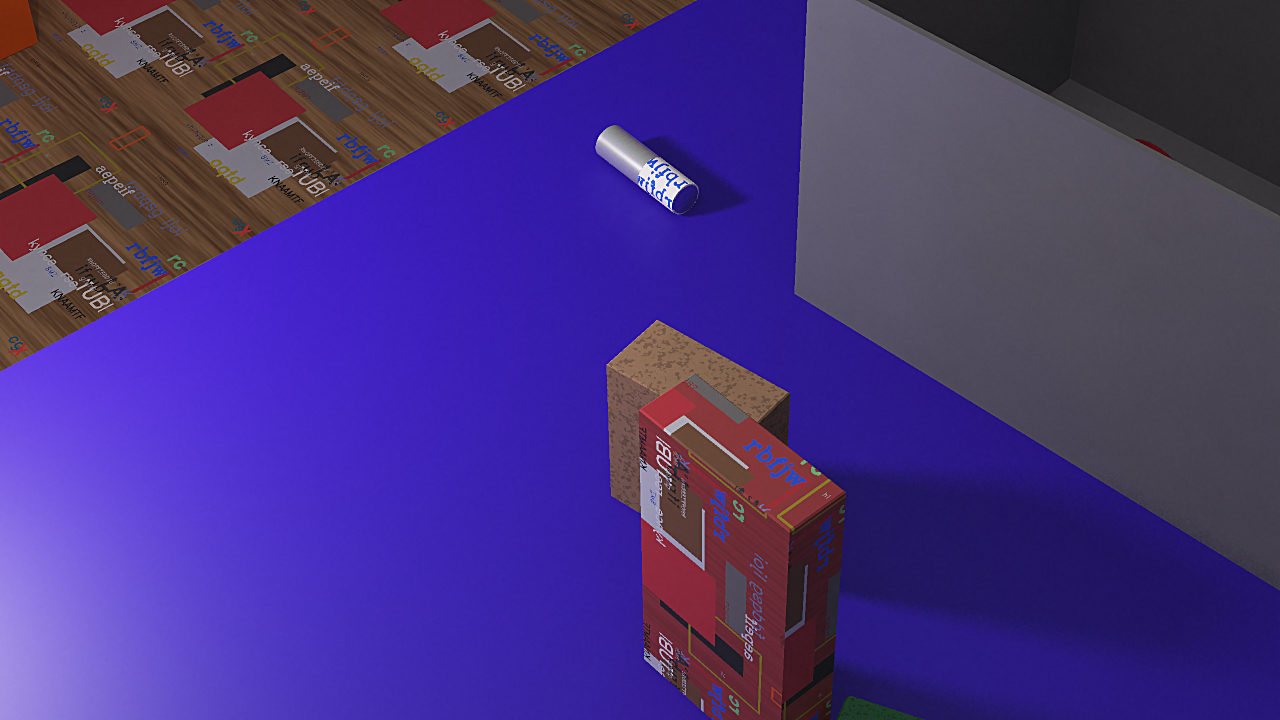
<question>Compare pixel (698,120) with the box at (736,560): which one is closer to the camera?</question>
<answer>The box at (736,560).</answer>
<question>How distant is the box at (736,560) from the battery at (647,169)? Round it.</question>
<answer>About 0.4 metres.</answer>
<question>ok so pixel (857,0) and the battery at (647,169), which one is further away from the camera in this shot</question>
<answer>The battery at (647,169).</answer>
<question>Need to know if pixel (489,96) is further from the camera than pixel (767,0).</question>
<answer>Yes.</answer>
